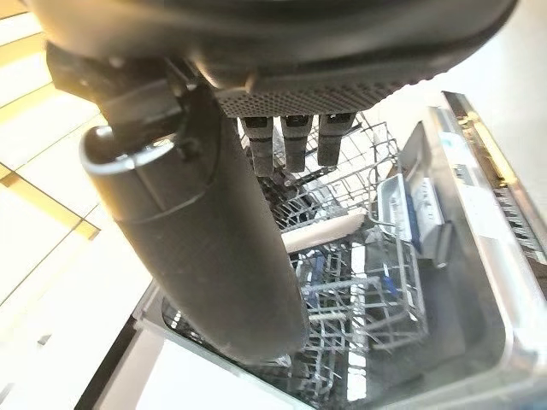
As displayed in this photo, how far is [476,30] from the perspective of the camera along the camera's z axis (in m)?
0.048

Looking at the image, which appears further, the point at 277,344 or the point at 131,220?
the point at 277,344

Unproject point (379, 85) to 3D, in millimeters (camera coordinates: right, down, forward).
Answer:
(27, -32, 66)

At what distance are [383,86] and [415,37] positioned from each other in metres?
0.018

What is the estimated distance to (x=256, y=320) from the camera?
0.249 feet

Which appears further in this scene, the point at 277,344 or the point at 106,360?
the point at 106,360

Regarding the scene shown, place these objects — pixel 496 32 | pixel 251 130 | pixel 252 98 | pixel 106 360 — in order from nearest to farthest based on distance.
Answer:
pixel 496 32, pixel 252 98, pixel 251 130, pixel 106 360

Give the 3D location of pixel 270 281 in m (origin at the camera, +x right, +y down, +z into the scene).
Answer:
(-0.001, 0.019, 0.075)

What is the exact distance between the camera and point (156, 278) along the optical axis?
0.222ft

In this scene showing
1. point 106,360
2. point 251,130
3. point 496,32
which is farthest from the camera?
point 106,360

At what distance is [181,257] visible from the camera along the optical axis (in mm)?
61

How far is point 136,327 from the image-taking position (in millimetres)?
328

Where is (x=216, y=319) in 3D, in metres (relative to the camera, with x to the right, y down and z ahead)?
(-0.016, 0.029, 0.072)

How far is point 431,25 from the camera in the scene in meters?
0.046

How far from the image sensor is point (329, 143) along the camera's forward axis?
150mm

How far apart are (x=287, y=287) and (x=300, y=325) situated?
0.062 ft

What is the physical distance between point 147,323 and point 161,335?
2.5 centimetres

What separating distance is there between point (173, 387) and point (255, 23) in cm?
41.4

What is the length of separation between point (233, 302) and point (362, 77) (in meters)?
0.065

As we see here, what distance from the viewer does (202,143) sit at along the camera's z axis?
0.181 feet

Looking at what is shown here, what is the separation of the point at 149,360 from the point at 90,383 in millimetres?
64

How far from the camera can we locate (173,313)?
36.4cm

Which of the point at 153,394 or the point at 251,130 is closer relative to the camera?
the point at 251,130
